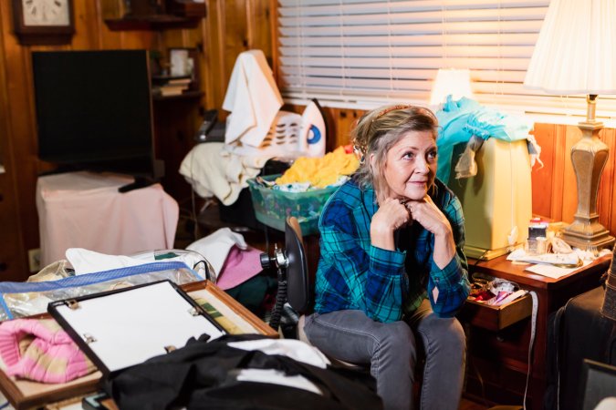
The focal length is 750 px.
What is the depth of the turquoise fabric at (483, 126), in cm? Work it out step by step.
Opposite edges: (437, 148), (540, 148)
Actual span ≈ 33.9 cm
Span in pixels = 540 − 437 = 103 px
Distance = focal length × actual span ÷ span in pixels = 750 × 33.9 ÷ 103 = 246.8 cm
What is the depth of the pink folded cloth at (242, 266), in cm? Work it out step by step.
Opposite edges: (220, 270), (262, 270)
Actual span ≈ 15.4 cm
Span in pixels = 262 − 220 = 42 px
Distance = focal length × actual span ÷ span in pixels = 750 × 15.4 ÷ 42 = 275.0 cm
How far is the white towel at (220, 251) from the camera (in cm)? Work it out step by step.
Opposite edges: (209, 264), (241, 234)
Actual span ≈ 16.2 cm
Span in pixels = √((241 − 209)² + (264 − 234)²) = 44 px
Distance = focal length × actual span ÷ span in pixels = 750 × 16.2 ÷ 44 = 276.1 cm
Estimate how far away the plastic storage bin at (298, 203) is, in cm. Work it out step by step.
Opposite edges: (248, 181), (331, 195)
Actual span ≈ 31.1 cm
Span in pixels = √((331 − 248)² + (195 − 181)²) = 84 px
Distance = focal length × actual span ÷ span in pixels = 750 × 31.1 ÷ 84 = 277.7 cm
